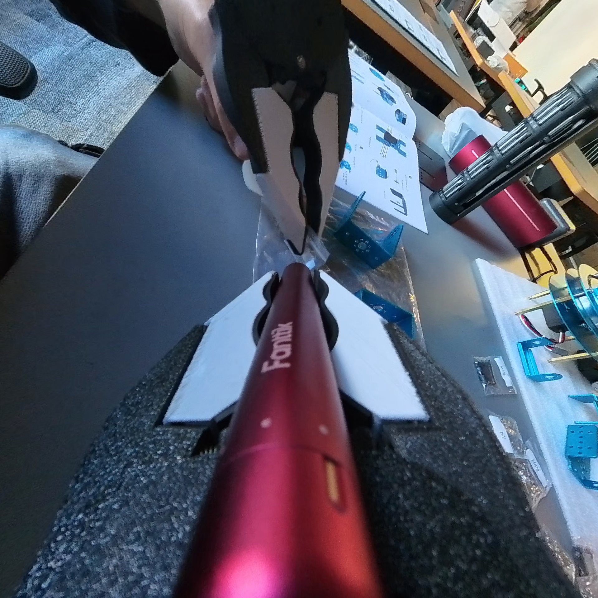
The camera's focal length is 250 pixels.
**Question:** What depth does the camera see the red electric screwdriver @ column 284, row 404 at (centimeters)? Roughly is fine.
**Answer:** around 5 centimeters

**Question:** How far does the camera sit from point column 161, row 148 (centimeters)? Roughly is fine.
**Answer:** around 20 centimeters

**Question:** i need the depth for point column 109, row 67
Answer in centimeters. Roughly is fine.
**Answer:** around 118 centimeters

